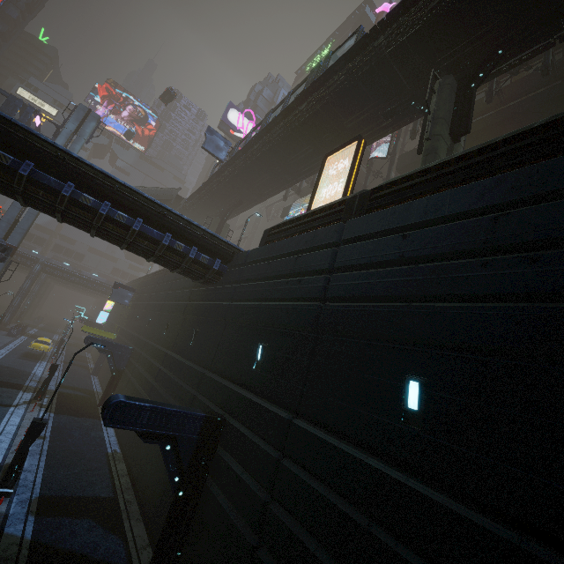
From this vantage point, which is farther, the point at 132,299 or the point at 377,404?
the point at 132,299

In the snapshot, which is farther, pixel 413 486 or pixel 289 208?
pixel 289 208

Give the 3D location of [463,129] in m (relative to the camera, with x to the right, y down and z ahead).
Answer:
(7.59, -6.34, 11.76)

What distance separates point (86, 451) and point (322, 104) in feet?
79.5

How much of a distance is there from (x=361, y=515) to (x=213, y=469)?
5416 millimetres

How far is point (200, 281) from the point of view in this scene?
50.7 feet

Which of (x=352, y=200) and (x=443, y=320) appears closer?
(x=443, y=320)

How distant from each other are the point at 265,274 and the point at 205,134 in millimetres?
22732

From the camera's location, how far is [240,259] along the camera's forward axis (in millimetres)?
14234

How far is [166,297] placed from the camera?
75.2 ft

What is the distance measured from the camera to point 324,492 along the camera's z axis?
5781 mm

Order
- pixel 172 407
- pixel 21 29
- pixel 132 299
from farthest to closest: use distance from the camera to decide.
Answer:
pixel 21 29 > pixel 132 299 > pixel 172 407

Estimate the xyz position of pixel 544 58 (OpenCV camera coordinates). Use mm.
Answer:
(15166, -12923, 16312)

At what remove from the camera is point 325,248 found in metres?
9.37

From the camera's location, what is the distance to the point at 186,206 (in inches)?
1527

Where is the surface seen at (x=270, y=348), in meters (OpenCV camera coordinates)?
(-0.40, 2.25, 9.55)

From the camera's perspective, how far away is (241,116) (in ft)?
187

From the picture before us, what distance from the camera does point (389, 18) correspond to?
13.6m

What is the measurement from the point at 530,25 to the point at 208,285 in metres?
18.3

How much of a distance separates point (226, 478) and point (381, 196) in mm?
9668

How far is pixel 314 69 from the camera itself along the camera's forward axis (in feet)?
65.3

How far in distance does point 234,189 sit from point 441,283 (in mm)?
27858

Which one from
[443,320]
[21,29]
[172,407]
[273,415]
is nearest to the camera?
[443,320]
